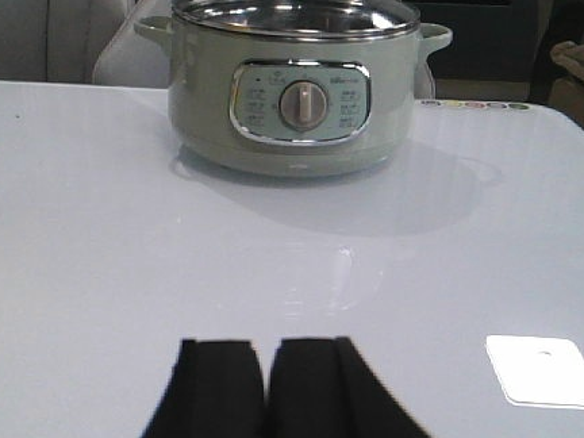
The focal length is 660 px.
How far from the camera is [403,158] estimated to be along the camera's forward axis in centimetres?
69.6

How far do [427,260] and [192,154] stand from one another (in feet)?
0.912

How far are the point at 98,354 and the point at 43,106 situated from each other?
1.569 feet

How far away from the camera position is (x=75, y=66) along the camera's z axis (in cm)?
147.2

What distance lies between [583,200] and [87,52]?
3.738 feet

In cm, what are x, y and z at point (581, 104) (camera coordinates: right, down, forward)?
(66.1, -26.2, 156.5)

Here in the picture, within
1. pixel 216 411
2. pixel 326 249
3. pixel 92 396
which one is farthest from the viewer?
pixel 326 249

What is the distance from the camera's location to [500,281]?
0.488m

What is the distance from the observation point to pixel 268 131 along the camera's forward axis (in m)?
0.568

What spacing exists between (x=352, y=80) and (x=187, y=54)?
0.488 feet

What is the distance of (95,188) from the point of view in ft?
1.929

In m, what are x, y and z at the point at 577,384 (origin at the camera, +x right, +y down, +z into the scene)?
(0.163, 0.094, 0.393)

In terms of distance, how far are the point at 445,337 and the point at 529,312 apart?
2.84 inches

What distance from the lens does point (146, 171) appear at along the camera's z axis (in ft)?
2.059

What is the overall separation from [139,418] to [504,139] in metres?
0.561

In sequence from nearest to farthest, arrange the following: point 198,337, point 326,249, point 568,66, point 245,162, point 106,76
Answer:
1. point 198,337
2. point 326,249
3. point 245,162
4. point 106,76
5. point 568,66

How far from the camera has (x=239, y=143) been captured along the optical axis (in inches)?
22.93

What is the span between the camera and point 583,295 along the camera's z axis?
48.2cm

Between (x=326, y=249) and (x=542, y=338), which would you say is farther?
(x=326, y=249)

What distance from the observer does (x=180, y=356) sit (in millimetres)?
111

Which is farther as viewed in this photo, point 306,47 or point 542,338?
point 306,47

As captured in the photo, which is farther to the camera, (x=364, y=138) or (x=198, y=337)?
(x=364, y=138)

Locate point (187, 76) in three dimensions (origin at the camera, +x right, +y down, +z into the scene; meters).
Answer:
(-0.094, -0.128, 0.594)
